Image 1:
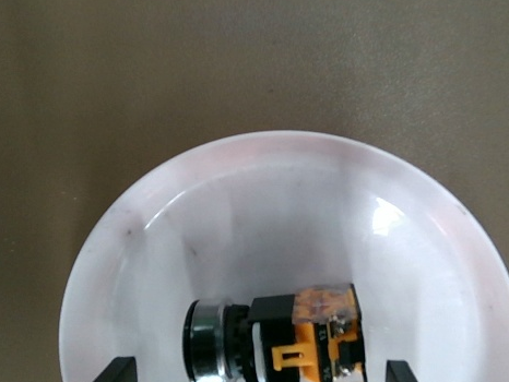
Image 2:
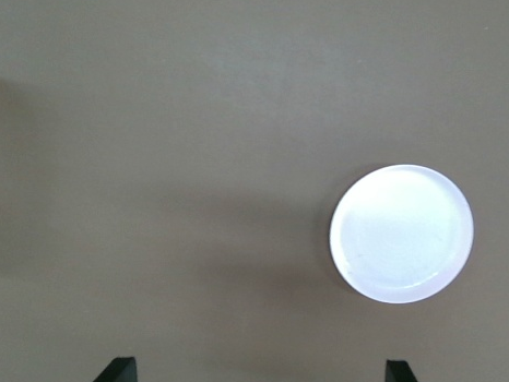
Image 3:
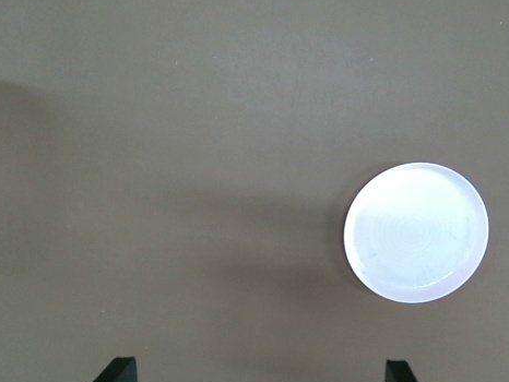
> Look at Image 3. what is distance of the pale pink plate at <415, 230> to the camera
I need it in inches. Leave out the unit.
21.1
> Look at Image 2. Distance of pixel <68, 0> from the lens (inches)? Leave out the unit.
21.3
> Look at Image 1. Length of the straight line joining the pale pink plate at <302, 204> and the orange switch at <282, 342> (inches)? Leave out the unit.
2.1
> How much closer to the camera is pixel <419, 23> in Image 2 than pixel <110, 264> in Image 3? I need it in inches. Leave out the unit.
3.1
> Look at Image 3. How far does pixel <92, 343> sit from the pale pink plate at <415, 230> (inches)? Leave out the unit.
18.8
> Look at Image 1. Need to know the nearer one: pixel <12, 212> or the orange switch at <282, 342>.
orange switch at <282, 342>
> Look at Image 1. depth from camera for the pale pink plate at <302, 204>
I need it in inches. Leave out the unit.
6.7
